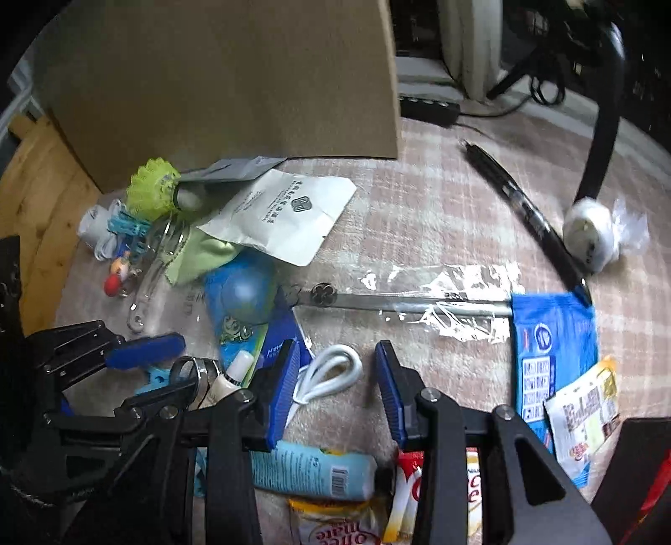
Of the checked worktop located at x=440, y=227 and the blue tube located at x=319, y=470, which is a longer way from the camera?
the checked worktop

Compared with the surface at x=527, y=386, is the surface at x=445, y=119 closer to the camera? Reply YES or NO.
NO

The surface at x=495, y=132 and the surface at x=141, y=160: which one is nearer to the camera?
the surface at x=495, y=132

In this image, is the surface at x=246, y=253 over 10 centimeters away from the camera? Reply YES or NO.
YES

